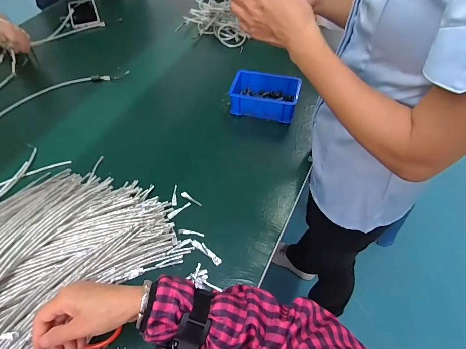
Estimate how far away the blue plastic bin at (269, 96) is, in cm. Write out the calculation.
Edge pixels: (228, 90), (297, 101)
Actual size ≈ 15.7 cm
Size in the image = sqrt((297 - 228)^2 + (101 - 90)^2) = 70 px
Focal length ≈ 300 px
Distance = focal length * actual size / size in the image = 300 * 15.7 / 70 = 67.3 cm
